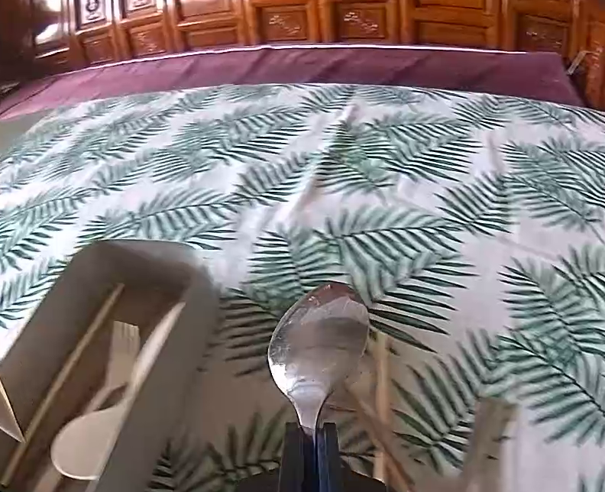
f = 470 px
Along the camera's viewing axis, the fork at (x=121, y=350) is 31.4 cm out.
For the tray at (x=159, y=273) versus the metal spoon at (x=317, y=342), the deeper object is the tray.
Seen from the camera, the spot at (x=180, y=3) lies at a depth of 131.6 cm.
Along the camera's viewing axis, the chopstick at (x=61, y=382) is 31.4 cm out.
